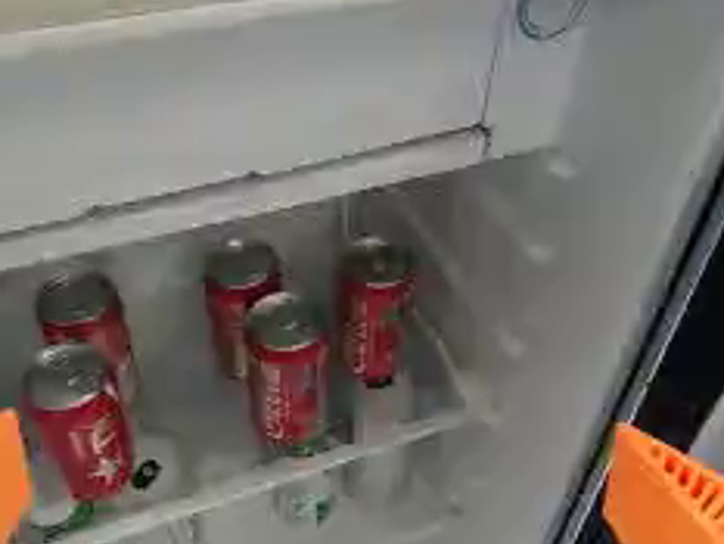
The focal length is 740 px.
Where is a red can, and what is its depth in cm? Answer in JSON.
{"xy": [377, 275], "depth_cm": 53.8}
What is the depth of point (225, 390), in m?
0.616
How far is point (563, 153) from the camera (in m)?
0.416
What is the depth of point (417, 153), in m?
0.392
